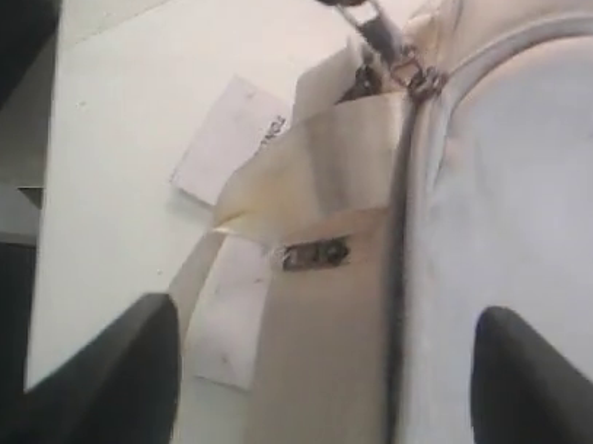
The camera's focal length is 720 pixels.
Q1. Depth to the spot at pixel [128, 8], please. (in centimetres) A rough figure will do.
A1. 39 centimetres

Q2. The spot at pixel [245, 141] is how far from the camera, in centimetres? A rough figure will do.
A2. 38 centimetres

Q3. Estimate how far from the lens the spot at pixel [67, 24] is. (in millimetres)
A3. 388 millimetres

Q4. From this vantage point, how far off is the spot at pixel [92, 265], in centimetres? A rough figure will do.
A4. 36 centimetres

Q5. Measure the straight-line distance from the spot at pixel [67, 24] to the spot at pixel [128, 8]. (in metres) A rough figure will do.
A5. 0.03 metres

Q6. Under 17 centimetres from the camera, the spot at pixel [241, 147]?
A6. No

